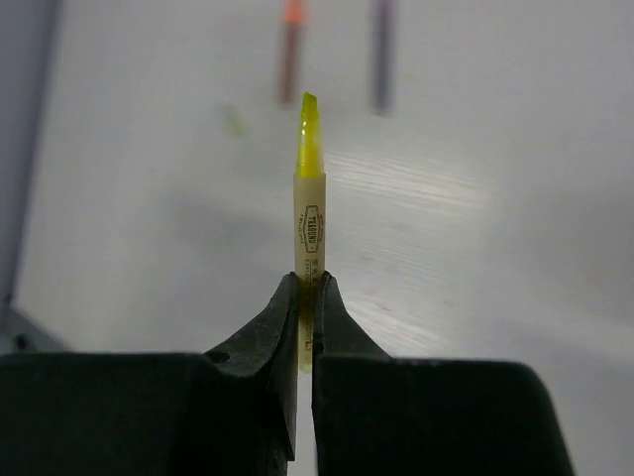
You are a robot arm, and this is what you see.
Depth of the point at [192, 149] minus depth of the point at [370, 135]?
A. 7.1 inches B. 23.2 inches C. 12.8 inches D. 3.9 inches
D
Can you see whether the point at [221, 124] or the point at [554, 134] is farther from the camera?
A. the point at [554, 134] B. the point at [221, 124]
B
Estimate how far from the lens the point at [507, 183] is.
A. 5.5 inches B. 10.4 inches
B
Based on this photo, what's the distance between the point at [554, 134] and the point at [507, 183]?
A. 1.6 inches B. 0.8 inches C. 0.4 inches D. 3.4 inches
A
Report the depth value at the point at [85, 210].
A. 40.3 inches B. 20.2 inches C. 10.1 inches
B
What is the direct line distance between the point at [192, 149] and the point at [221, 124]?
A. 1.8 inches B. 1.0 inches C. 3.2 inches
A
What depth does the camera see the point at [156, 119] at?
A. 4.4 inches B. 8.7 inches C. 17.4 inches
C
